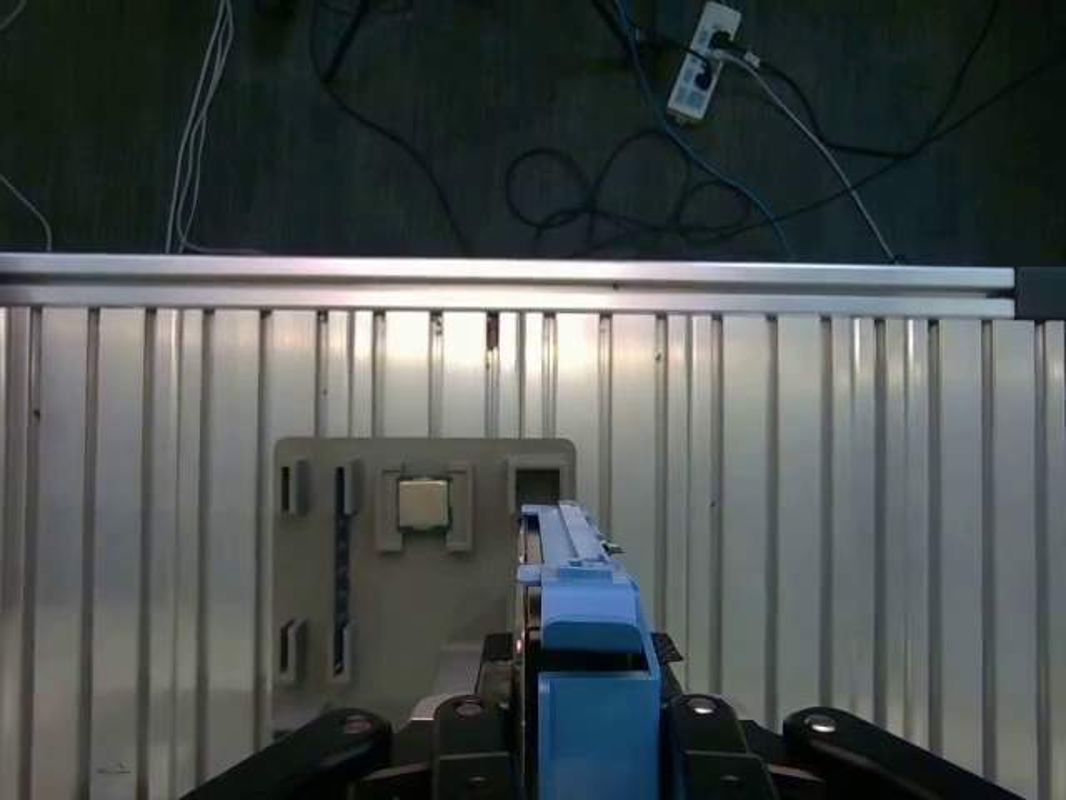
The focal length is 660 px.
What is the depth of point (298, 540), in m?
0.450
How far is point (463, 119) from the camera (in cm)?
131.4
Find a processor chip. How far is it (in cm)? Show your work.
Location: (420, 499)
Edges: (423, 477), (423, 530)
Size in pixels = 530 - 477 = 53 px
True size ≈ 3.6 cm
Distance from the camera = focal length · true size / size in pixels = 660 · 3.6 / 53 = 44.8 cm
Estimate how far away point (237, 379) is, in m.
0.462
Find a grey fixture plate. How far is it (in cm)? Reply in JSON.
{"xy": [318, 565], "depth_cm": 44.9}
